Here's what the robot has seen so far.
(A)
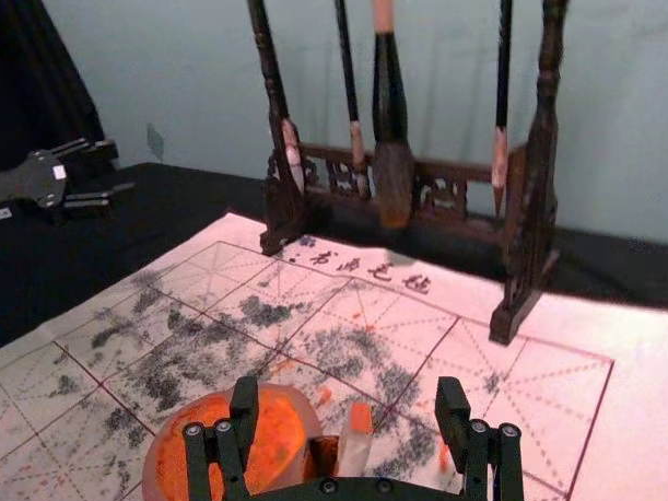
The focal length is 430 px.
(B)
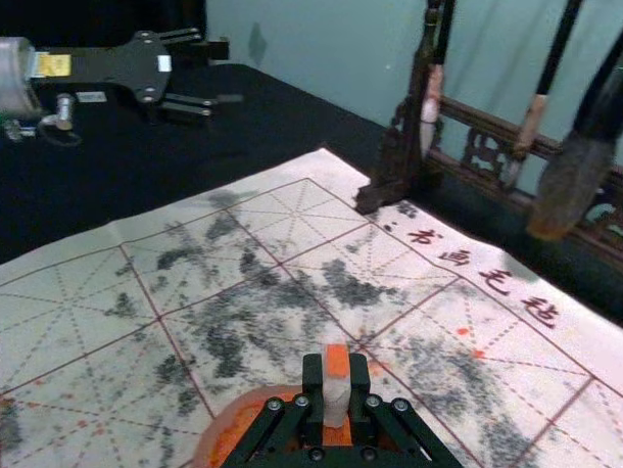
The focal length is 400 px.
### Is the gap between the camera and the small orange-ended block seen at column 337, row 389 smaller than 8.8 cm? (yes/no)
No

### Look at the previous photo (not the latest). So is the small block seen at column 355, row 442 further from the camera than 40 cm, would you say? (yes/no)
No

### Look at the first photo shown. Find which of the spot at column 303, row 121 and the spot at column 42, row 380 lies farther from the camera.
spot at column 303, row 121

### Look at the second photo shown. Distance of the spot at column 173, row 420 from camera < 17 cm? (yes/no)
No

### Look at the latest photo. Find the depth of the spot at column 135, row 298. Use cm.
29

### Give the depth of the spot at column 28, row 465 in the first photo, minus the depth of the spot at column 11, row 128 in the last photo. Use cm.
-5

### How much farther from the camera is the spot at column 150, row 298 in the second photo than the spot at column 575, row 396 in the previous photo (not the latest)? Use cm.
4

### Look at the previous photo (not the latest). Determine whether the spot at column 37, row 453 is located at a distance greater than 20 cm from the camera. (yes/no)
Yes

